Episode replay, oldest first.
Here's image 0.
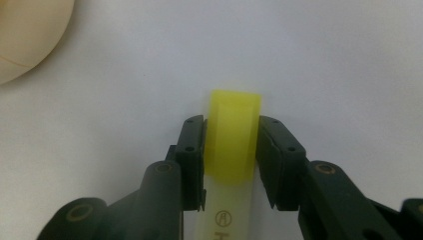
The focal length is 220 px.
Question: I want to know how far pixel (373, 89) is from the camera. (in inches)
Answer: I'd estimate 4.3 in.

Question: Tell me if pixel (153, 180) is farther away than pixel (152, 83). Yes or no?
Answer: No.

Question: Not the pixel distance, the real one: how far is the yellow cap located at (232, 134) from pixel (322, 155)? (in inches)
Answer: About 2.1 in, straight-line.

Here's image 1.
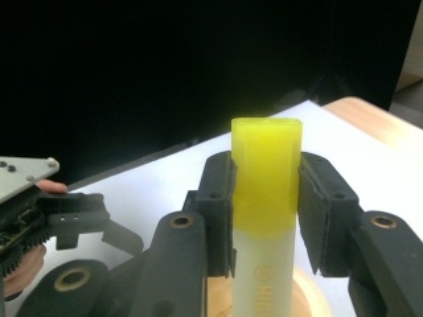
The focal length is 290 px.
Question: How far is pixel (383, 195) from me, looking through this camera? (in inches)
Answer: Close to 12.5 in.

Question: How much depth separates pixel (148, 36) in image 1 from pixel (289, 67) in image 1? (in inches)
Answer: 10.2 in more distance.

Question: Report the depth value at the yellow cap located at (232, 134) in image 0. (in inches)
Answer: 3.5 in or so.

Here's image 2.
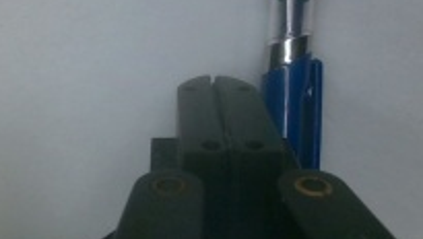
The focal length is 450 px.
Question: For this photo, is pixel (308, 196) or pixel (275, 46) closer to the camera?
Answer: Going with pixel (308, 196).

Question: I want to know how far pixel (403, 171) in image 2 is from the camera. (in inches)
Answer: Approximately 4.4 in.

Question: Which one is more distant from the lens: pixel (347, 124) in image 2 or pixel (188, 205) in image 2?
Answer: Pixel (347, 124) in image 2 is further away.

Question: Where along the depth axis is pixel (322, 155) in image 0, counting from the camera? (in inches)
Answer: Its depth is about 4.3 in.

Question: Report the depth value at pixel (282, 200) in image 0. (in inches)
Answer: Depth: 2.9 in.

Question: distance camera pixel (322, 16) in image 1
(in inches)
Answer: That's 38.7 in.

